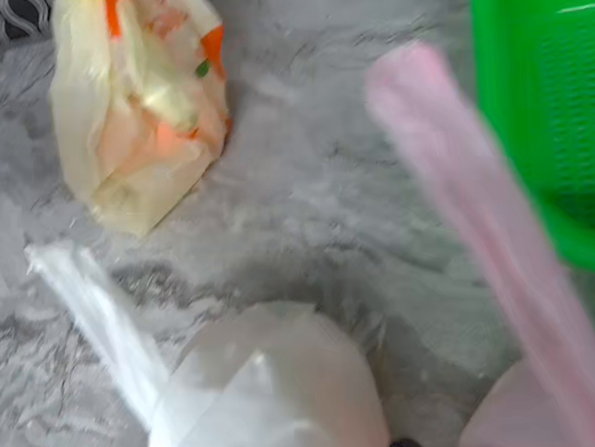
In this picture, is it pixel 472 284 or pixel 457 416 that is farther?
pixel 472 284

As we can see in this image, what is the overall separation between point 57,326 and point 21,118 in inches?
10.95

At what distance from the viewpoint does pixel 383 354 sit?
0.381 metres

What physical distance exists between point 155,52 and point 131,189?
0.411ft

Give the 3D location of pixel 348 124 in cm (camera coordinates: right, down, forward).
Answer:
(3.9, -8.2, 46.3)

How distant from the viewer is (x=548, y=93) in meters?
0.428

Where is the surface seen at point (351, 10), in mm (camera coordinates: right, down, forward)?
(47, -197, 515)

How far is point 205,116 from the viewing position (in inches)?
16.37

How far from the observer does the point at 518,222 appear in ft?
0.666

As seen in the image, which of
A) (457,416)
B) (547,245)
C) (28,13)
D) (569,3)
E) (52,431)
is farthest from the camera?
(28,13)

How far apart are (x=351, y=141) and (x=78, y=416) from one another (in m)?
0.319

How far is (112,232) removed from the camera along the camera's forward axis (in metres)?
0.462

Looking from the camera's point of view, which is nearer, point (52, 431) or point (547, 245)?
point (547, 245)

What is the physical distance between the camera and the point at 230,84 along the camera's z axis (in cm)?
50.9

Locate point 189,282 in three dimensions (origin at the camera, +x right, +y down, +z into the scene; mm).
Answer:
(-95, 47, 428)

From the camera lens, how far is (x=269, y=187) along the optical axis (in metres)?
0.451

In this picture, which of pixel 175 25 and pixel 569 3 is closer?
pixel 175 25

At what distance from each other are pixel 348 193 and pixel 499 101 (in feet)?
0.435

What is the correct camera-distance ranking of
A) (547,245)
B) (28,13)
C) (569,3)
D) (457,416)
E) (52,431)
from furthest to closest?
1. (28,13)
2. (569,3)
3. (52,431)
4. (457,416)
5. (547,245)

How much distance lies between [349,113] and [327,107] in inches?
0.83

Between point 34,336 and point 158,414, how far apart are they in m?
0.258

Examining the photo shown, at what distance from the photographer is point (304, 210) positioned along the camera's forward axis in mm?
436

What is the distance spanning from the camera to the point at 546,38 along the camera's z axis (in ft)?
1.457
